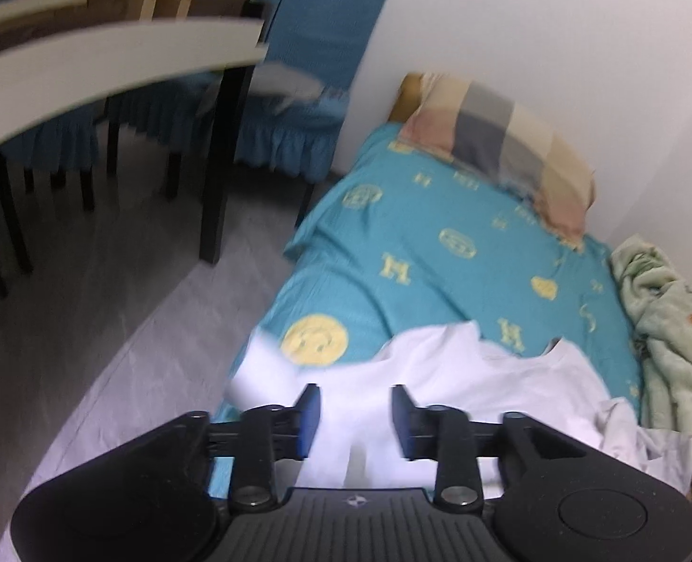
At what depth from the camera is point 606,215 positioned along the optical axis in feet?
3.80

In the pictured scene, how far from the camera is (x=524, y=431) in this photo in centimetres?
8.0

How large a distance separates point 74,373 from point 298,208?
949mm

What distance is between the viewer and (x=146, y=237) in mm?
957

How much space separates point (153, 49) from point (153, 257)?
691 millimetres

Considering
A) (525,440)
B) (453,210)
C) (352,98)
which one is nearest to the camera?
(525,440)

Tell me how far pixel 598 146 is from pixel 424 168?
816mm

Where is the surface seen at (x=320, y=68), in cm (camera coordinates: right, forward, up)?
(-10.1, 116.5, 80.8)

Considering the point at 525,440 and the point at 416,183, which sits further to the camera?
the point at 416,183

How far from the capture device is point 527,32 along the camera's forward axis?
0.90m

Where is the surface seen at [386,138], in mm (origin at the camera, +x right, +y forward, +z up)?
(115, 979, 423)

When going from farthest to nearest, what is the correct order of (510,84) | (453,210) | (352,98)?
(352,98)
(510,84)
(453,210)

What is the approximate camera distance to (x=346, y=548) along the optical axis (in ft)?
0.15

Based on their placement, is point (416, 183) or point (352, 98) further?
point (352, 98)

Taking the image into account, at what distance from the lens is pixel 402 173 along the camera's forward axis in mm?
789

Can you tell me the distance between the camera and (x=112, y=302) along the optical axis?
76.1 centimetres

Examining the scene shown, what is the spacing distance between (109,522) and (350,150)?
1490 millimetres

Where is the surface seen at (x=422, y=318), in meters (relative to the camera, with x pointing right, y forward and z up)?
(0.100, 0.452, -0.048)

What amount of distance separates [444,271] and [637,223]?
118.7 centimetres

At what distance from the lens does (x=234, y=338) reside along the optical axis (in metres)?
0.82

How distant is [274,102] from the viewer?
0.90 metres

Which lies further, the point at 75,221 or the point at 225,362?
the point at 75,221

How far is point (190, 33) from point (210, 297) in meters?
0.66
